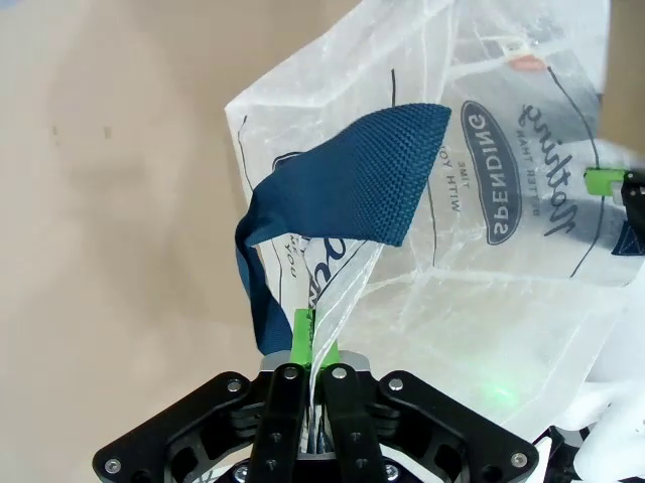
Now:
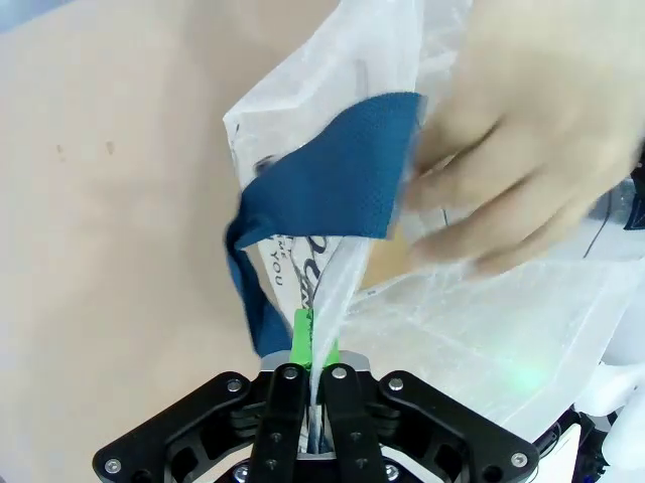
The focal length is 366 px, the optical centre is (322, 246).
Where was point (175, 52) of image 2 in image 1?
[180, 41]
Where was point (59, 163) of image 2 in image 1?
[52, 145]
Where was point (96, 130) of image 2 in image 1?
[92, 113]
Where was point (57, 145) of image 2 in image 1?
[51, 126]
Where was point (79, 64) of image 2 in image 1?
[80, 44]
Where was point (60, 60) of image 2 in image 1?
[62, 39]
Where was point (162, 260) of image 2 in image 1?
[149, 252]
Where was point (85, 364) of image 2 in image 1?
[63, 353]
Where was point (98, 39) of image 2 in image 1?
[102, 20]
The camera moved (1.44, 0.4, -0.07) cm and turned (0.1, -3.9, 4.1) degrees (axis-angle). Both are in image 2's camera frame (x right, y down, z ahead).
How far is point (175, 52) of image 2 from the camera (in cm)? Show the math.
In image 1: (180, 41)
Lens distortion: too large to triangulate
Depth ≈ 31.6 cm
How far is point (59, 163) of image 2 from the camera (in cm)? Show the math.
In image 1: (52, 145)
Lens distortion: too large to triangulate
Depth ≈ 29.3 cm
